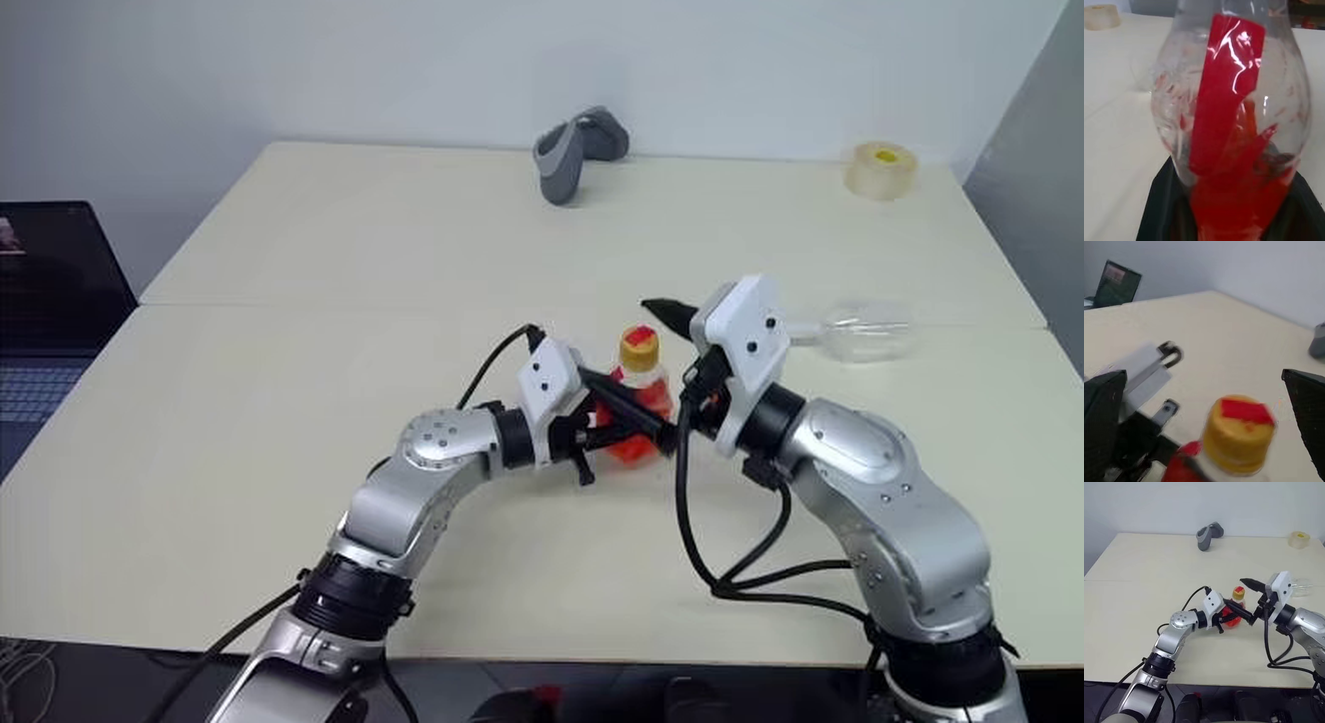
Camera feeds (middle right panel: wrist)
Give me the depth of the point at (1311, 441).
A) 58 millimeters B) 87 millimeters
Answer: B) 87 millimeters
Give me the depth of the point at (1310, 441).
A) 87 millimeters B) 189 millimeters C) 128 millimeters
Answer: A) 87 millimeters
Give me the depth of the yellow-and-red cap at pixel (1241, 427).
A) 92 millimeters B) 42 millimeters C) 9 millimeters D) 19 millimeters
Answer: A) 92 millimeters
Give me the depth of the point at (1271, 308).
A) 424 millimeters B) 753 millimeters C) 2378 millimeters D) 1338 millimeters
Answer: B) 753 millimeters
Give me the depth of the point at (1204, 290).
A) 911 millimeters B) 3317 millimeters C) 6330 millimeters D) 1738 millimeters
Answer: A) 911 millimeters
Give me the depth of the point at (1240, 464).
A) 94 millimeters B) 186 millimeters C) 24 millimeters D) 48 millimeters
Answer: A) 94 millimeters
